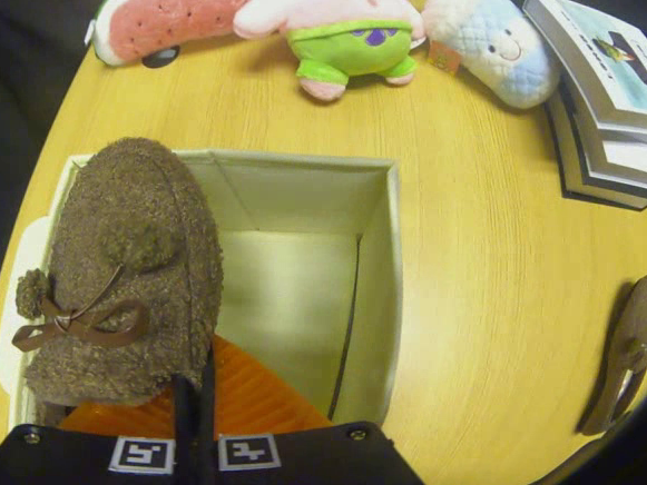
Operator: which of the spot at (108, 97) and the spot at (260, 35) does the camera see from farther away
Robot: spot at (108, 97)
Operator: Note to self: check how much farther the spot at (335, 401) is from the camera than the spot at (131, 241). [inches] Leave out the unit.
Robot: 7.8
Operator: Give me the depth of the spot at (198, 343). [inches] Leave out the unit.
Robot: 4.3
Operator: What's the 3D distance the spot at (108, 97) to the spot at (258, 399)? [inches] Leave out the unit.
Robot: 18.6
Operator: what depth is the spot at (258, 399) at
[inches] Leave out the unit.
Robot: 3.9
